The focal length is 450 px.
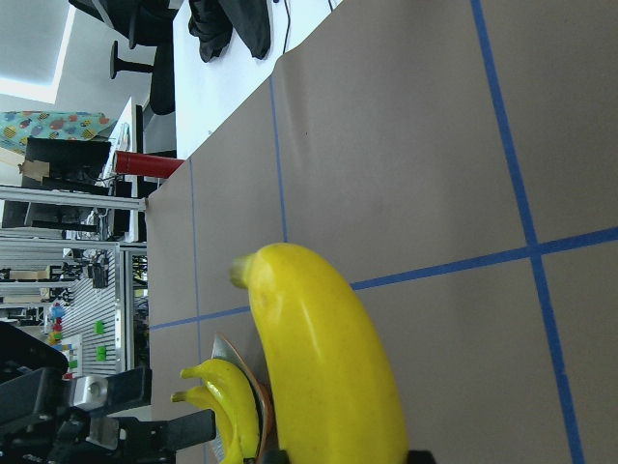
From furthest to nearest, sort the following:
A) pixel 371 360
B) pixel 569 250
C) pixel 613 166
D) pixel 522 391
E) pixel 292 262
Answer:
pixel 522 391 → pixel 569 250 → pixel 613 166 → pixel 292 262 → pixel 371 360

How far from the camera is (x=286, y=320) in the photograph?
154 millimetres

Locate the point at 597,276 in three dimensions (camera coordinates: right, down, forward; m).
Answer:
(0.228, 0.037, 0.352)

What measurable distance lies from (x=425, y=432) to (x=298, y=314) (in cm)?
40.5

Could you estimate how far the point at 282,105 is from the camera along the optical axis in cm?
75.7

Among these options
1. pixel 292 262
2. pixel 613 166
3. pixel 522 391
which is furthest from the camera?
pixel 522 391

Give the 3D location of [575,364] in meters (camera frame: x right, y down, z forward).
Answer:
(0.217, 0.110, 0.362)

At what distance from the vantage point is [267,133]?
2.607ft

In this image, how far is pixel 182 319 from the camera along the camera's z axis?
1116mm

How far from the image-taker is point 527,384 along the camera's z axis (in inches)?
15.50

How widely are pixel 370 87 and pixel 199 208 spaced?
0.600 m

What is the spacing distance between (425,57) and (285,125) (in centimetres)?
29.7

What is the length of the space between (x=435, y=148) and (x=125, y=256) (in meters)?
1.767

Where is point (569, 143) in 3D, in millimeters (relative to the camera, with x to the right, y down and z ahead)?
(218, -73, 373)

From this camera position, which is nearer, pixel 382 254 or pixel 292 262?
pixel 292 262

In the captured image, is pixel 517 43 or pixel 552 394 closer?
pixel 552 394

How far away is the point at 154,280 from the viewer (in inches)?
52.06

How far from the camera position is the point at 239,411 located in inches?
28.01

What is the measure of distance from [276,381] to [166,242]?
115.5cm

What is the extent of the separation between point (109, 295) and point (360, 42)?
1780 millimetres

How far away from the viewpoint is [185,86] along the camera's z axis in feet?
4.802

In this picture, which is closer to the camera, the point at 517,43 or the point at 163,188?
the point at 517,43

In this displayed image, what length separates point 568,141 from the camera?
1.225 feet
